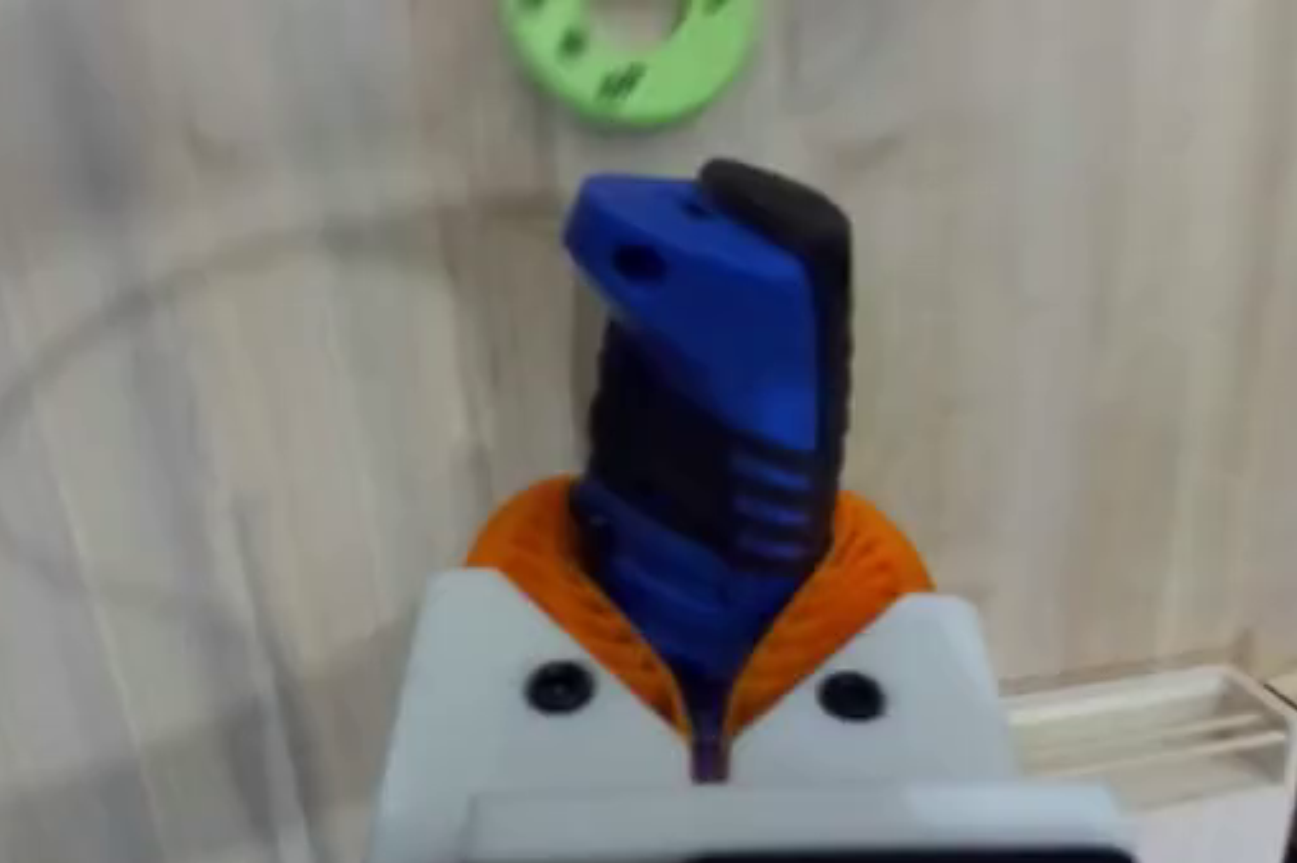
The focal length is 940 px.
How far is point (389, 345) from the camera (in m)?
0.35
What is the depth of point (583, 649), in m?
0.15
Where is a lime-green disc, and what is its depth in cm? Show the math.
Location: (634, 88)
Edge pixels: (524, 63), (744, 63)
Size in pixels = 744 - 524 = 220 px
True size ≈ 7.6 cm
Distance = focal length · true size / size in pixels = 940 · 7.6 / 220 = 32.5 cm
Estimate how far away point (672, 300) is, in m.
0.15
